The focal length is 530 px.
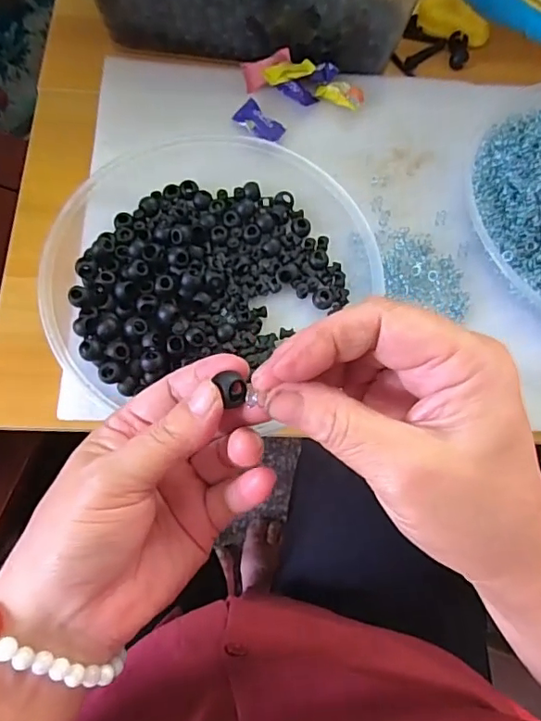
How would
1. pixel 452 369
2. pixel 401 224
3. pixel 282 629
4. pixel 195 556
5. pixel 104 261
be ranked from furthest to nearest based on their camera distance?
1. pixel 401 224
2. pixel 104 261
3. pixel 282 629
4. pixel 195 556
5. pixel 452 369

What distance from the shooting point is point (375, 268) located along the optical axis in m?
0.375

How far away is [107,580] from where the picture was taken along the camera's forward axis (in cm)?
20.6

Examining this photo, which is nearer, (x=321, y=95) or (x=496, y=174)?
(x=496, y=174)

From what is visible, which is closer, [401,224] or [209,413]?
[209,413]

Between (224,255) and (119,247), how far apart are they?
80mm

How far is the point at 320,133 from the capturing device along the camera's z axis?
0.465 metres

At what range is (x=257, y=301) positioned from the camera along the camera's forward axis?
397mm

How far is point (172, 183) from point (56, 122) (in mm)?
147

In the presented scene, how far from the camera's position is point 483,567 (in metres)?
0.187

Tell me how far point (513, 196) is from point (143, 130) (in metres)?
0.318

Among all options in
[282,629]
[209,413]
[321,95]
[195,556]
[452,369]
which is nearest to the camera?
[452,369]

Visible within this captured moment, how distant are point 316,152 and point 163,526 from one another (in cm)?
34.7

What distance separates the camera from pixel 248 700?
0.860ft

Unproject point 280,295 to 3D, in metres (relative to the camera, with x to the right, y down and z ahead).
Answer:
(0.007, -0.050, 0.401)

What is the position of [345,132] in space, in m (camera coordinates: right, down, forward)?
(0.066, -0.202, 0.466)

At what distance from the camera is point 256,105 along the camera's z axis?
0.466 metres

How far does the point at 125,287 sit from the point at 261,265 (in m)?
0.104

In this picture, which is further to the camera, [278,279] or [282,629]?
[278,279]

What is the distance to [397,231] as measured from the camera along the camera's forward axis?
1.406 ft

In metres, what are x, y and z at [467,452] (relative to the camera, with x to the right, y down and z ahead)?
(0.066, 0.031, 0.177)

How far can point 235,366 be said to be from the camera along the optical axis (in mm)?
221

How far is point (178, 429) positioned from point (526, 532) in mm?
134
